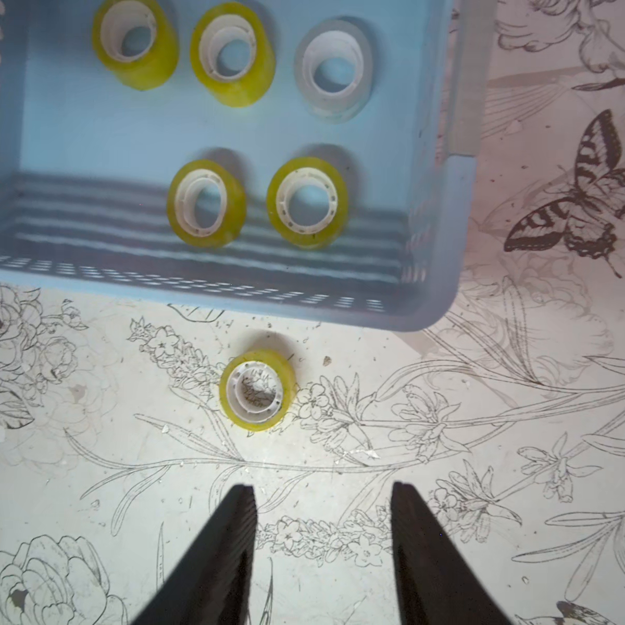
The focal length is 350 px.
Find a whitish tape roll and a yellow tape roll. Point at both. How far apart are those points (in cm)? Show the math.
Whitish tape roll: pixel (336, 40), depth ~ 20.5 cm
Yellow tape roll: pixel (228, 22), depth ~ 21.0 cm
Difference across the image ~ 6.6 cm
Depth difference = 21.0 - 20.5 = 0.5 cm
Distance = sqrt(difference across the image**2 + depth difference**2) = sqrt(6.6**2 + 0.5**2) = 6.6 cm
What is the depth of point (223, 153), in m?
0.230
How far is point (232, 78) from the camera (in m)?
0.210
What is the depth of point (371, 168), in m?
0.218
